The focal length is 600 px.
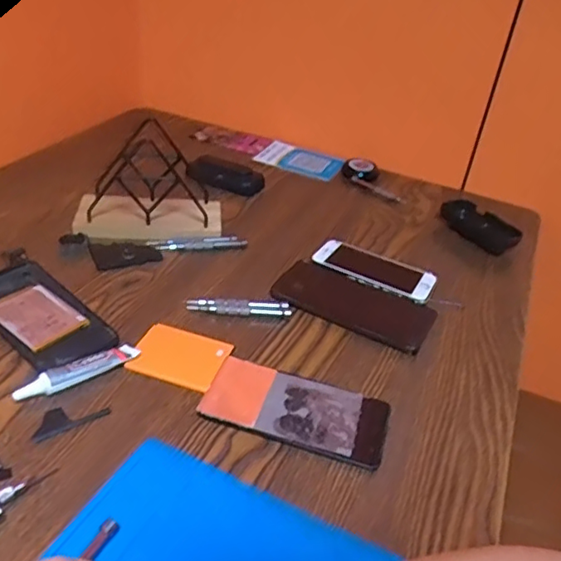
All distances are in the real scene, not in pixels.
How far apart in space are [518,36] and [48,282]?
0.62m

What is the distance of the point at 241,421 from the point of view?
47.6cm

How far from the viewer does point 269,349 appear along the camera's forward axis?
0.57 m

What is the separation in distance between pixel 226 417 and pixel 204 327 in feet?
0.40

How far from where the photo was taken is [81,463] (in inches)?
17.10

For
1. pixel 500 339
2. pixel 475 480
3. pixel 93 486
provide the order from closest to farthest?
1. pixel 93 486
2. pixel 475 480
3. pixel 500 339

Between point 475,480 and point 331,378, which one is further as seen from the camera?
point 331,378

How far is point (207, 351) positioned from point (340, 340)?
5.11 inches

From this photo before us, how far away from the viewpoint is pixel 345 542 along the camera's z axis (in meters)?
0.40

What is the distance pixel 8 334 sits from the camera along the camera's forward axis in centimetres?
53.3

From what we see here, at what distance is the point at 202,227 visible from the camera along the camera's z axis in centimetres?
70.8

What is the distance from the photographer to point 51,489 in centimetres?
41.3

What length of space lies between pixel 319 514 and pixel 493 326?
305 mm

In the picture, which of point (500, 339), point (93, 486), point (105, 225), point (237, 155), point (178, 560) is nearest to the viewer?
point (178, 560)

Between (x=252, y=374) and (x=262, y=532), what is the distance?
0.15m

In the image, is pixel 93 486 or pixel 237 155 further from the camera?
pixel 237 155

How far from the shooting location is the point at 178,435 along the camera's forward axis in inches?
18.33

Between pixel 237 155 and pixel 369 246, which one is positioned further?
pixel 237 155

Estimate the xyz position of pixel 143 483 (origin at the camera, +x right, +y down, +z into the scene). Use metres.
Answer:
(-0.096, 0.141, 0.415)

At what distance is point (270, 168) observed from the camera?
916mm

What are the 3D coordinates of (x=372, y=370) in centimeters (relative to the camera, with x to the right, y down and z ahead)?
(8.5, 8.3, 55.3)

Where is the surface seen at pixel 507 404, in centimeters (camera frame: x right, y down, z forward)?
(20.5, 11.2, 54.0)
